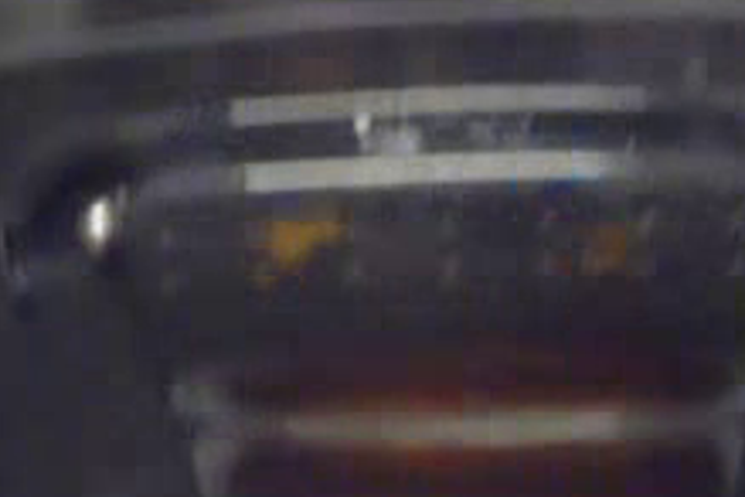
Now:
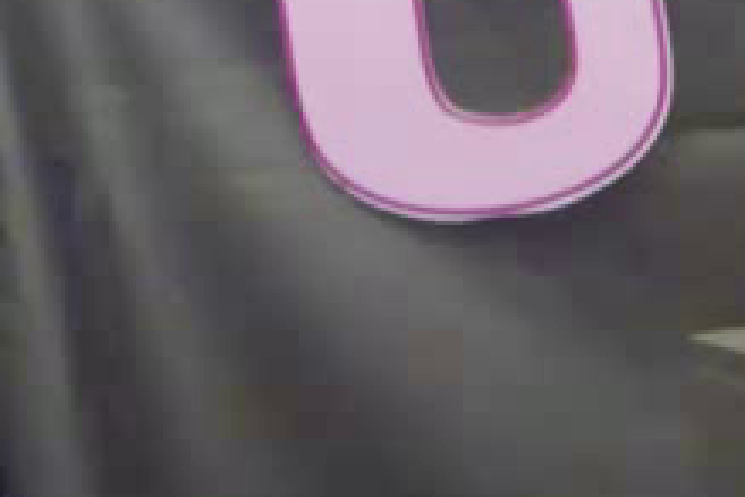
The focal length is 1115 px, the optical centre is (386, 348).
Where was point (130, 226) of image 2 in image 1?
out of view
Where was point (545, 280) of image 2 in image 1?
out of view
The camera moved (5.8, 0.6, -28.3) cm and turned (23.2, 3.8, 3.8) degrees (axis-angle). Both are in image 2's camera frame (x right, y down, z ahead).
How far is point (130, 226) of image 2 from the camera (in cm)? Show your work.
Match in image 1: out of view, so can't triangulate
Estimated depth ≈ 73.9 cm
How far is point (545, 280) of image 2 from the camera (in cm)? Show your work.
Match in image 1: out of view, so can't triangulate
Estimated depth ≈ 72.8 cm
